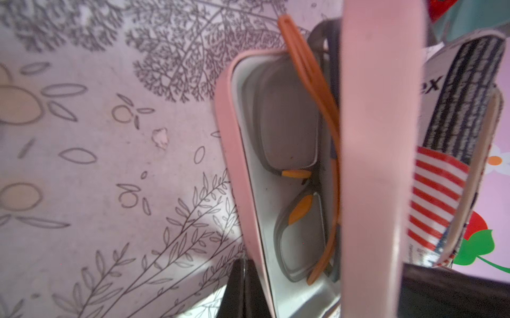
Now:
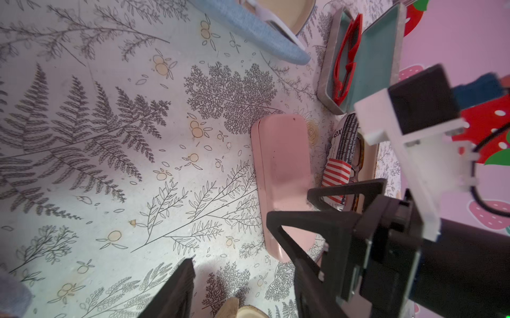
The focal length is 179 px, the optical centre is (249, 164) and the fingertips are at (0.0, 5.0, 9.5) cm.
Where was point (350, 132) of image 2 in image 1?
[472, 85]
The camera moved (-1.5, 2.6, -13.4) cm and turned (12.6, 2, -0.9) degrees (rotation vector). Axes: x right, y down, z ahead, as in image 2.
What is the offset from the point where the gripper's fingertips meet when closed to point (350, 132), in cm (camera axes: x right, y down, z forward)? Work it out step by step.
Same point in image 1: (472, 85)
Lens distortion: small
With the camera's turn undone = (472, 85) rotated by (-12.6, -2, 0.9) degrees = (444, 134)
Parallax in x = 444 − 350 = 94 px
Pixels from centre = 444 − 249 = 195 px
Depth = (focal length × move right − pixels from centre × move ahead) / parallax = (179 × (-1.5) − 195 × (-13.4)) / 94 = (-268.5 − (-2613)) / 94 = 2344.5 / 94 = 24.9 cm
Right of the camera ≈ 14.2 cm
Down from the camera ≈ -4.1 cm
From the fingertips = (right, down, depth) − fingertips = (14.2, -4.1, 24.9) − (0.0, 5.0, 9.5) = (14.2, -9.1, 15.4) cm
Would closing now pinch that exact spot? no
